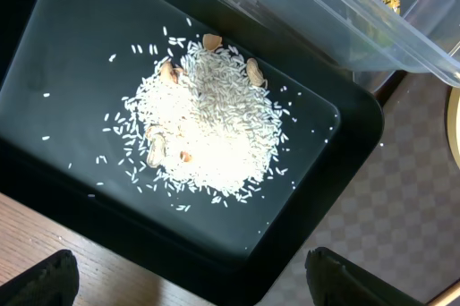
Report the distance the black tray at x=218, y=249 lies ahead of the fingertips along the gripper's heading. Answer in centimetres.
12.5 cm.
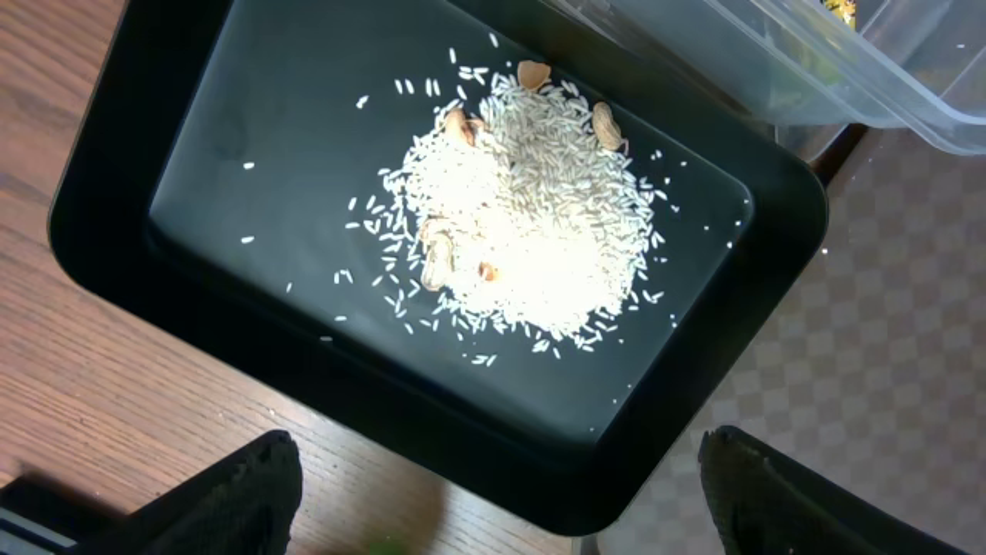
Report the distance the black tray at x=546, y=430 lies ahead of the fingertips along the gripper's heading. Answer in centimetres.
12.5 cm.
